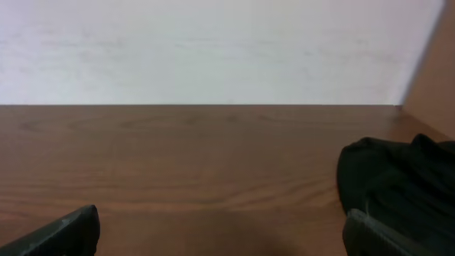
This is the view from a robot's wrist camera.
Need to know: does aligning with the dark garment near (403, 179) require a leftward move of the jaws? Write 1 for yes and 0 for no.
0

How far in front of the end effector tip, along its axis, is the dark garment in m?
Only counting the approach direction, the dark garment is forward of the fingertip plane by 0.206 m.

